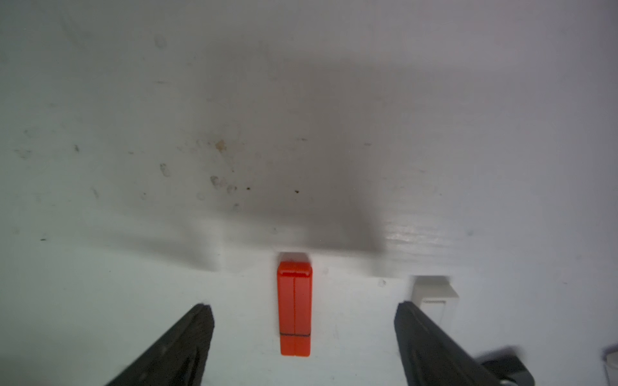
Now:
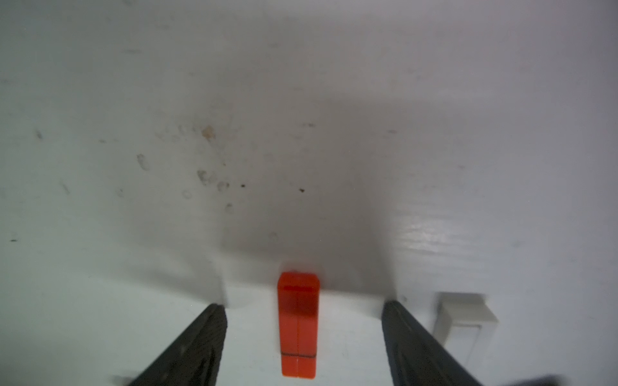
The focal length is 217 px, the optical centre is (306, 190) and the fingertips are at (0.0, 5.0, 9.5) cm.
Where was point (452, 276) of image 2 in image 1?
[421, 261]
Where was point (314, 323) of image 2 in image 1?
[308, 305]
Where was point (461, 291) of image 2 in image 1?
[430, 274]
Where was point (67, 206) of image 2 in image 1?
[95, 208]
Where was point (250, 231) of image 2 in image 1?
[253, 226]
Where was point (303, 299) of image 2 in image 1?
[299, 284]
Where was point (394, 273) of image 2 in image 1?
[375, 260]
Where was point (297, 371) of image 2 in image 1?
[294, 350]
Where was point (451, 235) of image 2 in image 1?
[419, 227]
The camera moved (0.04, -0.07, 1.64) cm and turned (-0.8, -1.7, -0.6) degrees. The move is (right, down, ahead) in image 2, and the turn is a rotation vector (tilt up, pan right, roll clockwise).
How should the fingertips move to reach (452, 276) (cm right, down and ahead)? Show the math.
Match in image 1: (421, 261)
Lens distortion: small
With the camera's turn undone = (421, 261) rotated by (0.8, 1.7, 0.6) degrees = (428, 260)
Disparity in x = 428 - 452 = -24 px
Pixels from centre = 428 - 306 = 122 px
Depth = (focal length * move right - pixels from centre * move ahead) / disparity = (217 * 0.04 - 122 * 1.64) / (-24) = (8.68 - 200.08) / (-24) = -191.4 / (-24) = 8.0 cm
Right of the camera ~ 5.4 cm
Down from the camera ~ 3.0 cm
From the fingertips = (right, down, depth) - fingertips = (5.4, 3.0, 8.0) - (0.0, 5.0, 9.5) = (5.4, -2.0, -1.5) cm
Between the fingers? no
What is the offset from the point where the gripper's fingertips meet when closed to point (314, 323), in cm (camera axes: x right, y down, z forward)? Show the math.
Match in image 1: (308, 305)
Lens distortion: small
With the camera's turn undone = (308, 305) rotated by (0.8, 1.7, 0.6) degrees = (313, 301)
Disparity in y = 301 - 323 = -22 px
Pixels from centre = 301 - 190 = 111 px
Depth = (focal length * move down - pixels from centre * move ahead) / disparity = (217 * (-0.07) - 111 * 1.64) / (-22) = (-15.19 - 182.04) / (-22) = -197.23 / (-22) = 9.0 cm
Right of the camera ~ 0.3 cm
Down from the camera ~ 5.2 cm
From the fingertips = (right, down, depth) - fingertips = (0.3, 5.2, 9.0) - (0.0, 5.0, 9.5) = (0.3, 0.2, -0.5) cm
Between the fingers? yes
